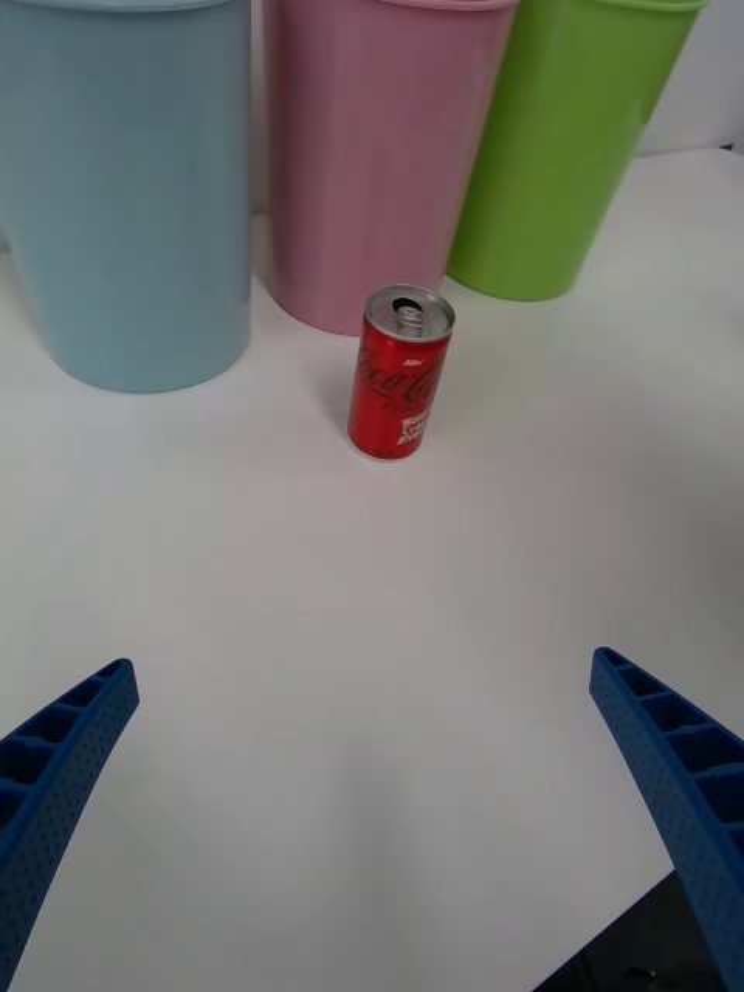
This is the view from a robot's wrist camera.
(1) Is it the green bin at <568, 138> or the small red can at <399, 374> that's farther from the camera? Answer in a sentence.
Solution: The green bin is farther.
(2) How wide is the small red can at <399, 374> from the gripper's point of view? Tell me briefly.
Solution: 4.9 centimeters
(3) How long is the small red can at <399, 374> in reality? Tell me briefly.
Solution: Roughly 11.1 centimeters at its longest.
(4) ok so the pink bin at <382, 146> and the blue bin at <126, 188>, which one is further away from the camera in this shot
Tell me briefly.
Solution: The pink bin, by depth.
